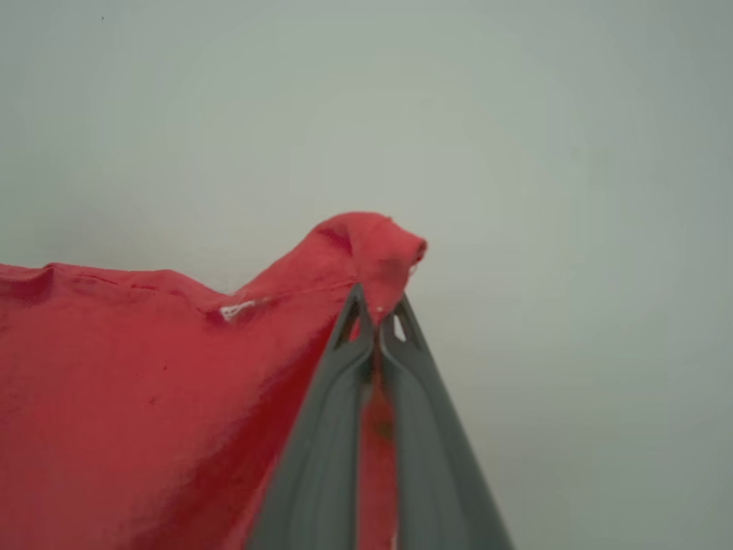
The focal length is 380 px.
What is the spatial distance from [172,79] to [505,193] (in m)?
0.251

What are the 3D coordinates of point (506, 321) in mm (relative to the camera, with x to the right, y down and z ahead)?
(90, 30, 240)

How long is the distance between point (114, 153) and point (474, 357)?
32.0 centimetres

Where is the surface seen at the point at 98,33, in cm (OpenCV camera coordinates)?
(-20.5, -18.4, 27.5)

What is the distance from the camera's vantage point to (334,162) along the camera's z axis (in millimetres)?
248

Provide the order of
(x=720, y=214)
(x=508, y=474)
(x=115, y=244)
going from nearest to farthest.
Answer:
1. (x=720, y=214)
2. (x=508, y=474)
3. (x=115, y=244)

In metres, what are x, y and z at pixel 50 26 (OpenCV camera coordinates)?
(-0.254, -0.199, 0.286)

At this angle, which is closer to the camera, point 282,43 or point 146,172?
point 282,43

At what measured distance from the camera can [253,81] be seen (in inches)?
9.83

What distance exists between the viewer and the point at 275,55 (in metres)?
0.242

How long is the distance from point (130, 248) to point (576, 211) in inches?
13.87

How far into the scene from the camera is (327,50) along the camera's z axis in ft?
0.835

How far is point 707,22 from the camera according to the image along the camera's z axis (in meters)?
0.225

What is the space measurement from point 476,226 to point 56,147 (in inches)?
13.99

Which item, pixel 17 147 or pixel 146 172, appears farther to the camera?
pixel 17 147

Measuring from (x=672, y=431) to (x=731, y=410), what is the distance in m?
0.037

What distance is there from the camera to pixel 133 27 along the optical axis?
26.5cm

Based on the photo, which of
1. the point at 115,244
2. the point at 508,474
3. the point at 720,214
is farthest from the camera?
the point at 115,244

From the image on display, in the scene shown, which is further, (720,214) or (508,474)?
(508,474)

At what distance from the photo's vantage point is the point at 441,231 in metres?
0.238

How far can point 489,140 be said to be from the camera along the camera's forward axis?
266 mm

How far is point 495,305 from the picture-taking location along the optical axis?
0.239 metres

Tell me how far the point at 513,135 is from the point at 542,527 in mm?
313
